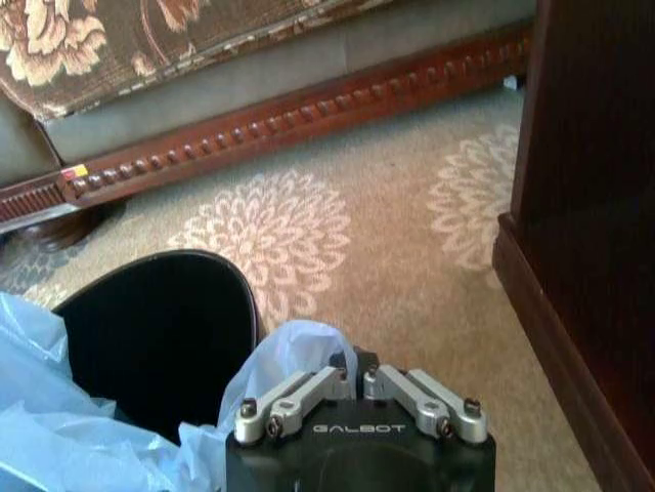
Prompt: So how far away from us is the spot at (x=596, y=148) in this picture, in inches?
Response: It's about 16.1 inches away.

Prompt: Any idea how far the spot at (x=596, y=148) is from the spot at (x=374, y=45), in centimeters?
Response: Looks like 42.9 centimeters.

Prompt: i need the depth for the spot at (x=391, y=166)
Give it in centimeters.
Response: 76.8 centimeters or so.

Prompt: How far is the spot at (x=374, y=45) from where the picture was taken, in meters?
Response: It's roughly 0.686 meters from the lens.

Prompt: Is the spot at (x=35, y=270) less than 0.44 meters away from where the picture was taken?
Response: No.

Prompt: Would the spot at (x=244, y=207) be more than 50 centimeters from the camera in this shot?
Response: Yes.

